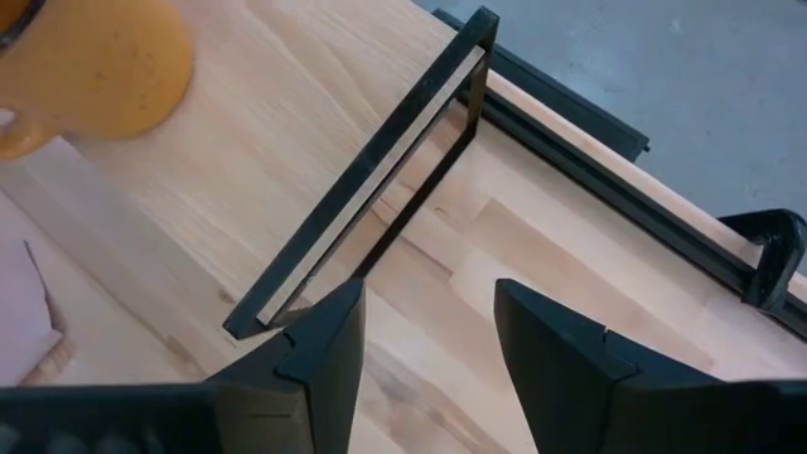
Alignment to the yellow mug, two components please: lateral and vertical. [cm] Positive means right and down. -14.6, -6.4
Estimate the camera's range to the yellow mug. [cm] 18.0
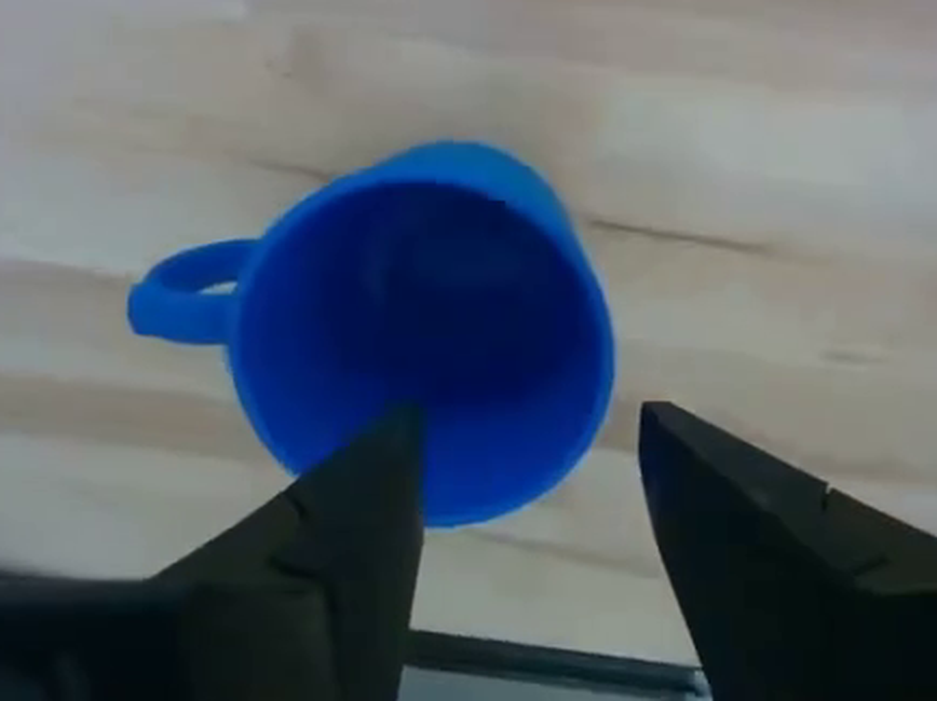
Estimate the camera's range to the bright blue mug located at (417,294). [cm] 23.7
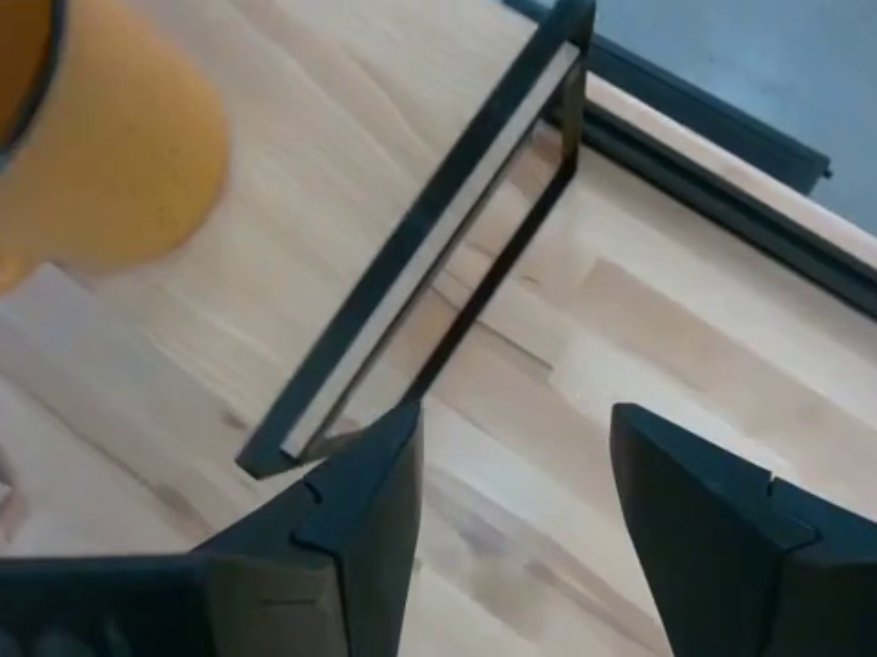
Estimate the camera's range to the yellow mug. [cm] 16.2
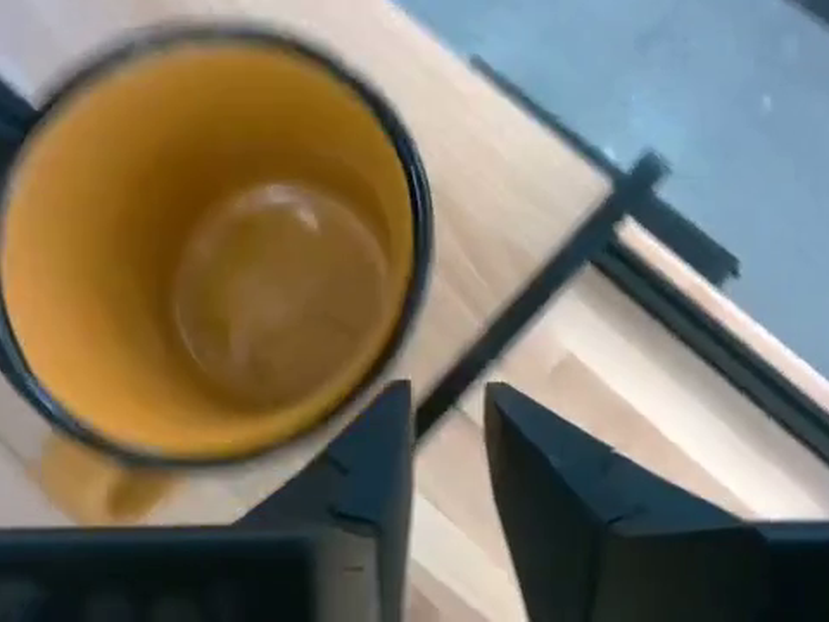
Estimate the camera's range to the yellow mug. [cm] 20.8
